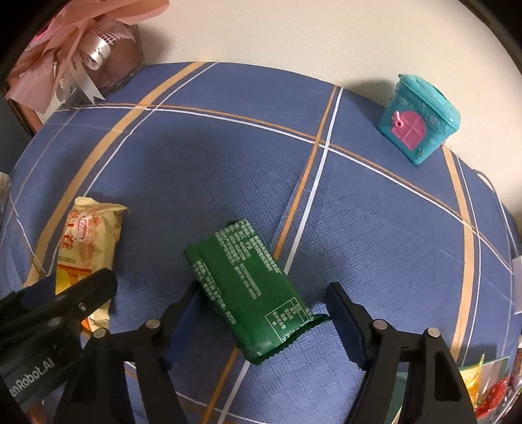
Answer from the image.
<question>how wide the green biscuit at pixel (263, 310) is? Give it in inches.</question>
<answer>1.5 in.</answer>
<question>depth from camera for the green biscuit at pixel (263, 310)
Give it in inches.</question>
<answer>3.6 in.</answer>
